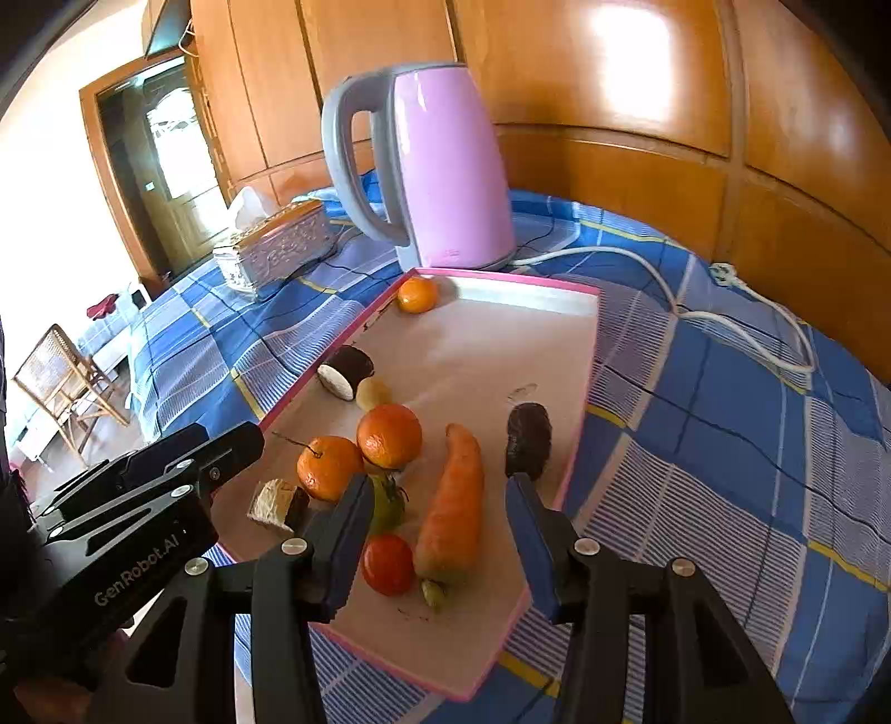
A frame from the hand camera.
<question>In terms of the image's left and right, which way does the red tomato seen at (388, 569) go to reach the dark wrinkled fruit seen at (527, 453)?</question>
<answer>right</answer>
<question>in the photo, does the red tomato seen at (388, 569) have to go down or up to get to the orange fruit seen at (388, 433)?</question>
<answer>up</answer>
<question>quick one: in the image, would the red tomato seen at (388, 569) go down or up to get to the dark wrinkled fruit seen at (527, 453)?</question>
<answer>up</answer>
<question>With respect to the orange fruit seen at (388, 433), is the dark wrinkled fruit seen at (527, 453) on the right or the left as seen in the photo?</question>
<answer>right</answer>
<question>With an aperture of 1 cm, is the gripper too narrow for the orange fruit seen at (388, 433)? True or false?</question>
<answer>true</answer>
